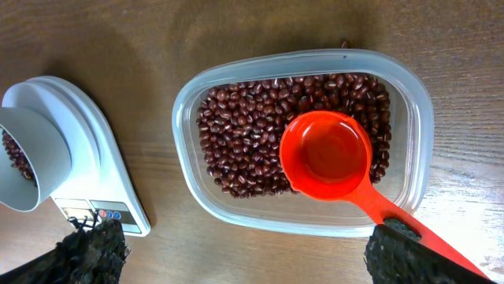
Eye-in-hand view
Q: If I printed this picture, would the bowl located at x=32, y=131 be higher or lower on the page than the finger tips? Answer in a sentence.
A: The bowl located at x=32, y=131 is higher in the picture.
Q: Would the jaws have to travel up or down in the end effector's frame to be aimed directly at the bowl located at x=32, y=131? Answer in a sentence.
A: To aim directly at the bowl located at x=32, y=131, the end effector must shift, in its own frame, down.
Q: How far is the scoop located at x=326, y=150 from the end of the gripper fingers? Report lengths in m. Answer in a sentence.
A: The Euclidean distance from the gripper fingertips to the scoop located at x=326, y=150 is 0.105 metres.
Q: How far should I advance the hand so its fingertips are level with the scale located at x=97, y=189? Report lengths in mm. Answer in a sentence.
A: Moving straight along its axis, the tool tip reaches the level of the scale located at x=97, y=189 after 199 millimetres.
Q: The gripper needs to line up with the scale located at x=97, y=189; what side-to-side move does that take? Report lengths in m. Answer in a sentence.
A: To be in line with the scale located at x=97, y=189, the fingertips should slide 0.199 metres to the left.
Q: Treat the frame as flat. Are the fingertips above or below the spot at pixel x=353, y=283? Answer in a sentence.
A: In the frame, the fingertips are above the spot at pixel x=353, y=283.
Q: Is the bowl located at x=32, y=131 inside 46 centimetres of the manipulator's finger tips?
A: yes
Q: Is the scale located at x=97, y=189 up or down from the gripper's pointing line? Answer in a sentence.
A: To aim directly at the scale located at x=97, y=189, the end effector must shift, in its own frame, down.
